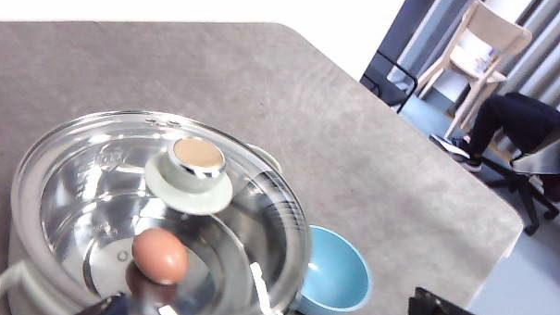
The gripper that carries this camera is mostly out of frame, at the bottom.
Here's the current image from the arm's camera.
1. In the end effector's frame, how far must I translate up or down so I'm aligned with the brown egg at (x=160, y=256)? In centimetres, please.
down 9 cm
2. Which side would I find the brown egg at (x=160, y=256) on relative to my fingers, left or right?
left
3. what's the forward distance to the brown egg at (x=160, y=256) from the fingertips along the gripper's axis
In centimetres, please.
roughly 22 cm
